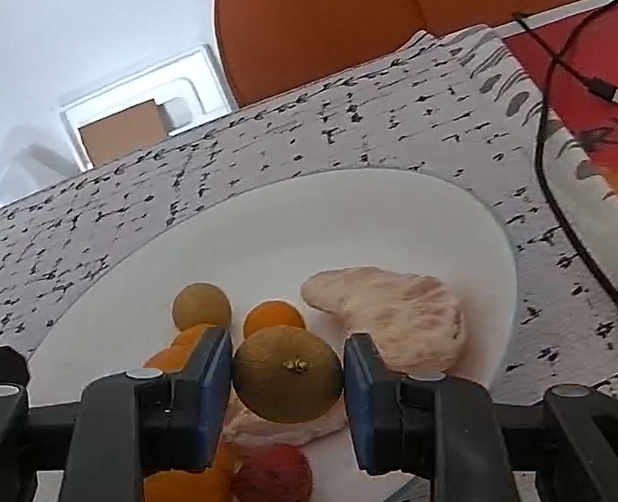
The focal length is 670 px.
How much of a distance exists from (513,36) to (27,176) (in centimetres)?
155.2

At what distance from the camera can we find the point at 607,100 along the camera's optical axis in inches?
13.83

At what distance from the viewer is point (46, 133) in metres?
1.816

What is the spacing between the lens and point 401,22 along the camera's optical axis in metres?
0.748

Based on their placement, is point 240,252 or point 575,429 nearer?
point 575,429

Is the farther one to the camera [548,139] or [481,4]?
[481,4]

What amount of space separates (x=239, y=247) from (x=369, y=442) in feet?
0.730

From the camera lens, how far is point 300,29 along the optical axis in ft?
2.332

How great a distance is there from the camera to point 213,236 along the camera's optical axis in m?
0.321

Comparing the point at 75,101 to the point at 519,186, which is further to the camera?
the point at 75,101

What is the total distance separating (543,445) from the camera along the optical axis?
88mm

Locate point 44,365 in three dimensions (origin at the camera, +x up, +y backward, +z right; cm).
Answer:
(-5.2, -27.2, -11.4)

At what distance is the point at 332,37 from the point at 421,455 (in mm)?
682

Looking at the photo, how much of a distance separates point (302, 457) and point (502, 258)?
0.302 ft

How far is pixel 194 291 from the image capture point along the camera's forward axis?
28.9cm

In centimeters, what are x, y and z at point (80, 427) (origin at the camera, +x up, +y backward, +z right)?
(-2.3, -8.0, -2.9)

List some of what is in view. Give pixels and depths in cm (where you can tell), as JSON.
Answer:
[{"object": "red fruit", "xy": [271, 479], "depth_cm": 19.5}, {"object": "brown-green round fruit", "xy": [287, 372], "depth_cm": 12.8}, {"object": "plate", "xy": [363, 213], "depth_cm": 29.2}, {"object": "black cable", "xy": [543, 168]}]

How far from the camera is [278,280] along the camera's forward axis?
0.302m
